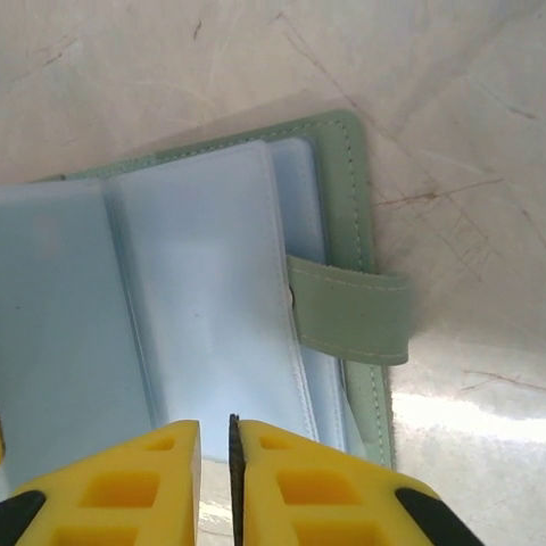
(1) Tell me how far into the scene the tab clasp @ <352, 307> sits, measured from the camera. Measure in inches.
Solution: That's 4.1 inches.
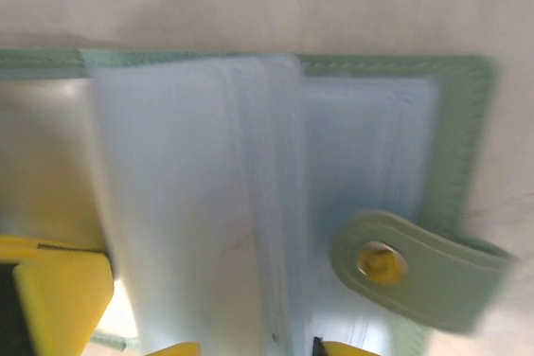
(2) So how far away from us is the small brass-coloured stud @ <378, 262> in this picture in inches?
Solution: Approximately 3.6 inches.
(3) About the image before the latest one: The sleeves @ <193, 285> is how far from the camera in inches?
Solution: It's 5.1 inches away.
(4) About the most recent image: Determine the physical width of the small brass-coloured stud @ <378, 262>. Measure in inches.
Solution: About 0.5 inches.
